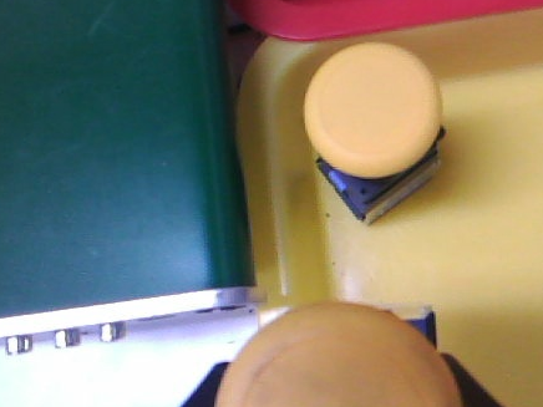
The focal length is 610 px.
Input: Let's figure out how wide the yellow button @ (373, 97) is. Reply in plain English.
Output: The physical width of the yellow button @ (373, 97) comes out to 3.8 centimeters.
